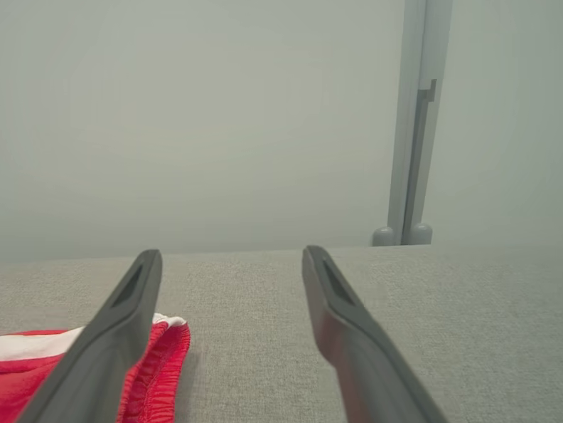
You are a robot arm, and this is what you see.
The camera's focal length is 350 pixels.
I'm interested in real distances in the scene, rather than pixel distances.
line length the spot at pixel (509, 78) to the spot at pixel (147, 231) = 26.7 inches
the pale wall seen at (199, 84) distance from viewpoint = 22.4 inches
the spot at pixel (173, 298) vs the spot at pixel (134, 73) nearer camera = the spot at pixel (173, 298)
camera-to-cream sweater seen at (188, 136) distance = not in view
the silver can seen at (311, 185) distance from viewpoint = not found
